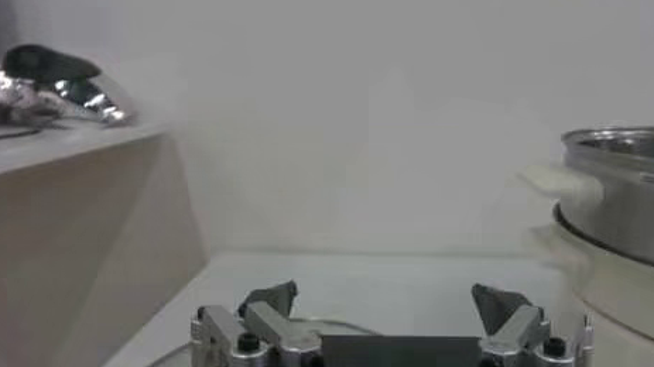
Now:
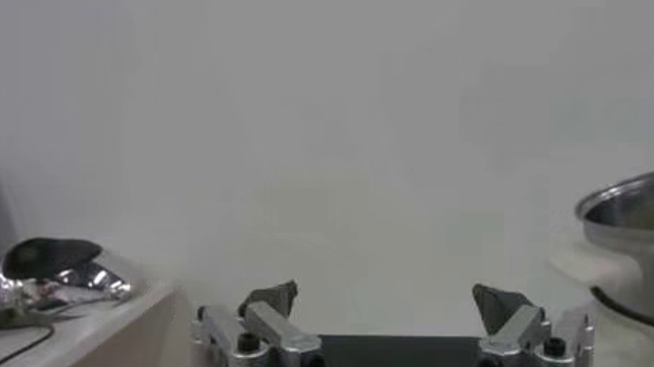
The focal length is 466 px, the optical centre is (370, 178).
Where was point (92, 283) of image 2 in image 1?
[88, 103]
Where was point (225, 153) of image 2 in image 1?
[240, 8]
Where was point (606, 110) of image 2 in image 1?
[628, 64]
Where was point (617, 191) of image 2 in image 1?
[610, 135]
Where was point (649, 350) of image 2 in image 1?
[587, 269]
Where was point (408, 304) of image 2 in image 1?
[382, 202]
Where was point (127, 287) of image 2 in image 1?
[119, 114]
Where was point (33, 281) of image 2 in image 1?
[29, 84]
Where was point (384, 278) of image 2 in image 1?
[366, 172]
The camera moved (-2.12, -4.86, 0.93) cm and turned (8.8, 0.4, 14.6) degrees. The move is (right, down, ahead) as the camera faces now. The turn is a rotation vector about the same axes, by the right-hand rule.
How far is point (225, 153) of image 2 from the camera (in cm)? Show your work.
Same point in image 1: (240, 8)
Lens distortion: small
With the camera's turn undone = (240, 8) rotated by (-8.8, -0.4, -14.6) degrees = (213, 121)
Parallax in y = 121 - 153 = -32 px
Pixels from centre = 121 - 178 = -57 px
Depth = (focal length * move down - pixels from centre * move ahead) / parallax = (466 * (-4.86) - (-57) * 0.93) / (-32) = (-2264.76 - (-53.01)) / (-32) = -2211.75 / (-32) = 69.1 cm
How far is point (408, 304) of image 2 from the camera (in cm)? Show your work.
Same point in image 1: (382, 202)
Lens distortion: small
With the camera's turn undone = (382, 202) rotated by (-8.8, -0.4, -14.6) degrees = (394, 271)
Parallax in y = 271 - 304 = -33 px
Pixels from centre = 271 - 178 = 93 px
Depth = (focal length * move down - pixels from centre * move ahead) / parallax = (466 * (-4.86) - 93 * 0.93) / (-33) = (-2264.76 - 86.49) / (-33) = -2351.25 / (-33) = 71.2 cm
